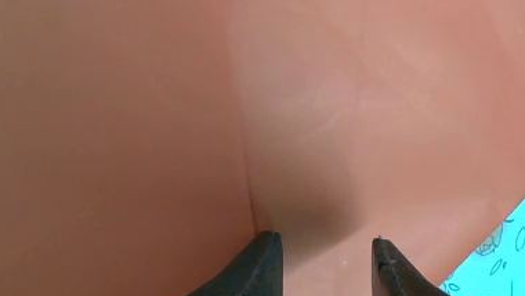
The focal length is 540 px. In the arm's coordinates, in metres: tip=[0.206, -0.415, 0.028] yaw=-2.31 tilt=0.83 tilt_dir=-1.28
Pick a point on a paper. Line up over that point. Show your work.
Paper: at (167, 51)
Where the gripper would land: (305, 235)
Gap right in the picture ≈ -0.039 m
Gap up in the picture ≈ 0.052 m
Picture right, in the arm's axes = (cos(yaw), sin(yaw)) = (cos(-2.31), sin(-2.31)) = (-0.674, -0.739)
Picture up, in the arm's axes = (-sin(yaw), cos(yaw)) = (0.739, -0.674)
Move = gap right × picture right + gap up × picture up = -0.039 × (-0.674, -0.739) + 0.052 × (0.739, -0.674) = (0.065, -0.006) m
Target = tip + move = (0.206, -0.415) + (0.065, -0.006) = (0.271, -0.421) m
Distance to move = √(0.065² + (-0.006)²) = 0.065 m
Lined up before moving (within 0.02 m)? 0.065 ≥ 0.02, so no
